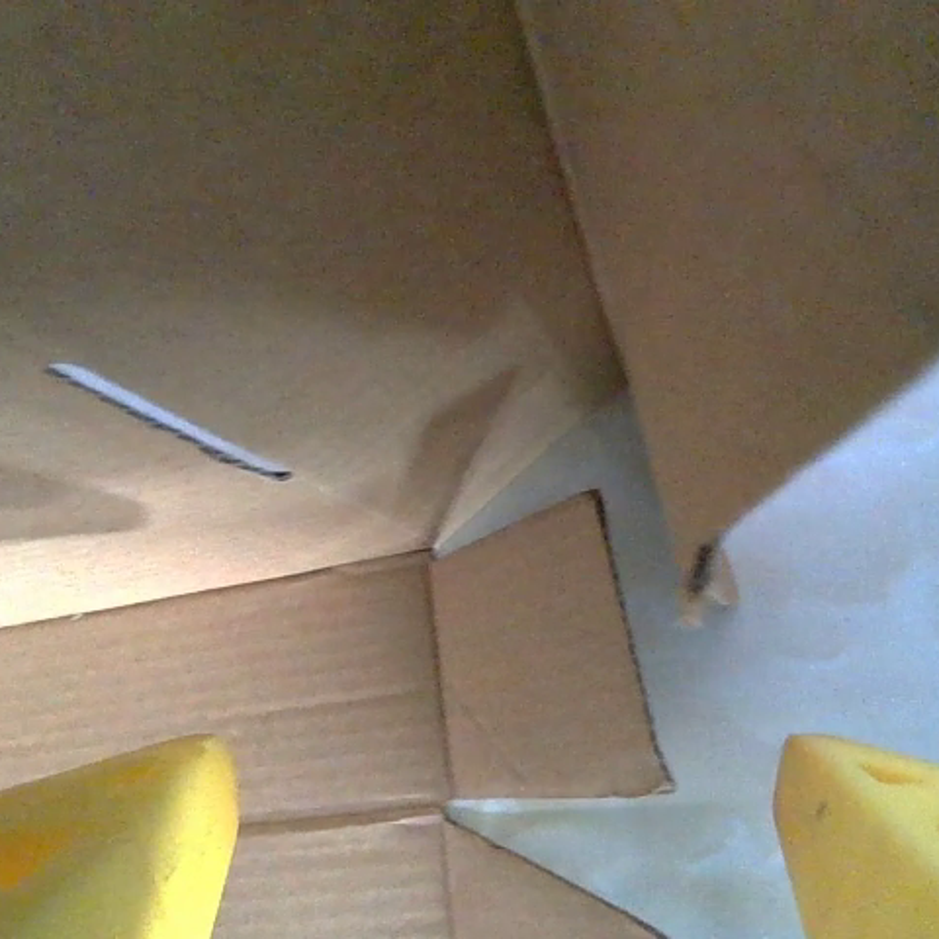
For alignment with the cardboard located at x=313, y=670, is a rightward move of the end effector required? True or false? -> false
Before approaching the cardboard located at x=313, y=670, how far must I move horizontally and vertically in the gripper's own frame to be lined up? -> left by 0.039 m, then down by 0.030 m
